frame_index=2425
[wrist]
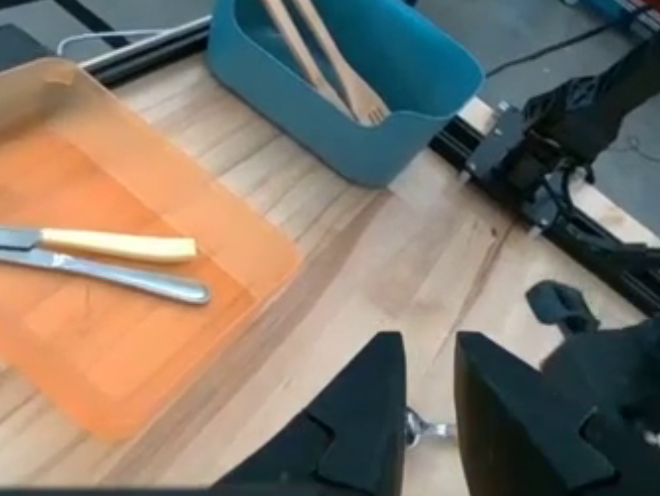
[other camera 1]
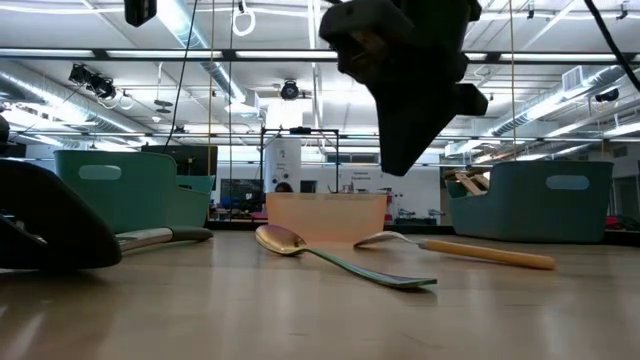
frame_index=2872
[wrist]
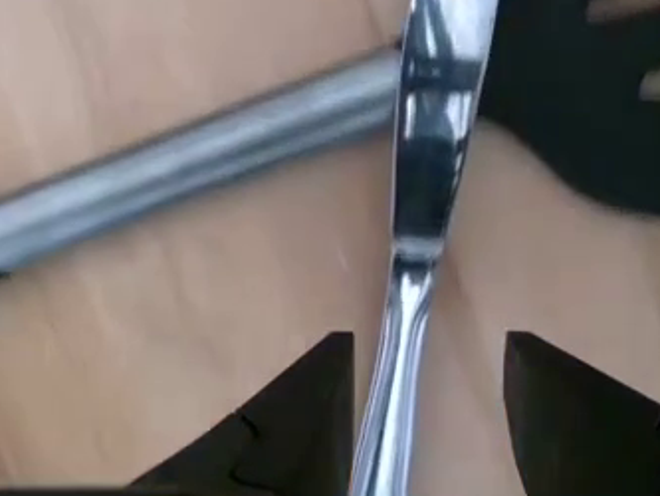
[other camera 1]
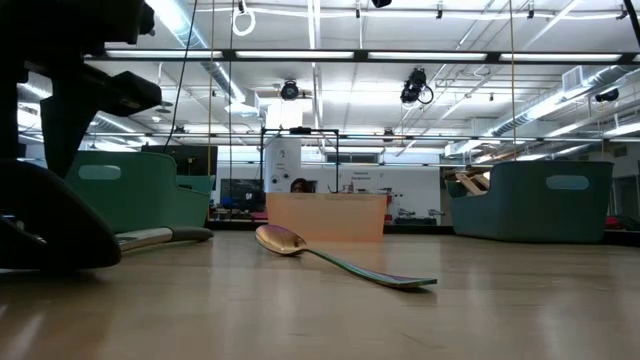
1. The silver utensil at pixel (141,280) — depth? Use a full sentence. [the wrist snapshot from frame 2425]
In camera coordinates, the silver utensil at pixel (141,280) has a depth of 48.5 cm.
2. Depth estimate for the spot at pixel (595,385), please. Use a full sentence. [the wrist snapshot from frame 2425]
The camera is separated from the spot at pixel (595,385) by 32.8 cm.
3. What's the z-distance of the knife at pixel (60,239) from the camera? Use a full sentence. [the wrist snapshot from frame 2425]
Seen from the camera, the knife at pixel (60,239) lies at a depth of 47.5 cm.
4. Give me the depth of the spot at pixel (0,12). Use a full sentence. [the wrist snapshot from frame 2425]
The distance from the camera to the spot at pixel (0,12) is 188.1 cm.
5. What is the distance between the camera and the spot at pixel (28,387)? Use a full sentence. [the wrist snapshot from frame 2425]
From where the picture was taken, the spot at pixel (28,387) is about 41.3 cm away.
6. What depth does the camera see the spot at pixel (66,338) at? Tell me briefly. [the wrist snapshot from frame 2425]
The spot at pixel (66,338) sits 44.3 cm from the camera.
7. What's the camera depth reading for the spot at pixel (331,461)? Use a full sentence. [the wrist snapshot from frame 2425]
In camera coordinates, the spot at pixel (331,461) has a depth of 6.3 cm.
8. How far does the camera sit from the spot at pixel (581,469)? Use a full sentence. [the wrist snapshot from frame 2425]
The estimated depth of the spot at pixel (581,469) from the camera is 6.0 cm.
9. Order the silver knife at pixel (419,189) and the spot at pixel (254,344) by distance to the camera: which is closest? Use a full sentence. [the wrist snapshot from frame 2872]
Weighing the silver knife at pixel (419,189) against the spot at pixel (254,344) for camera distance, the nearer is the silver knife at pixel (419,189).
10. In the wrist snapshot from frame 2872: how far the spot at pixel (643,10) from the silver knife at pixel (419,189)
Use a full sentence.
Measured point to point, the spot at pixel (643,10) and the silver knife at pixel (419,189) are 6.2 cm apart.
